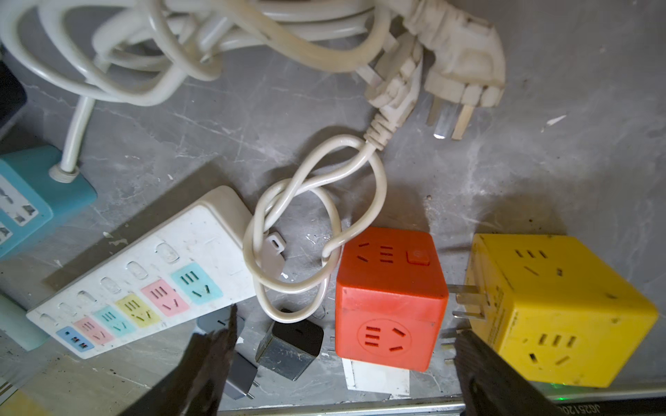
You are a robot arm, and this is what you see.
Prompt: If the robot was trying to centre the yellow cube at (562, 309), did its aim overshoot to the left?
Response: yes

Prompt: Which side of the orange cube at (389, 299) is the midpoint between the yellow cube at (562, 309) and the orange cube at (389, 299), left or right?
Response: right

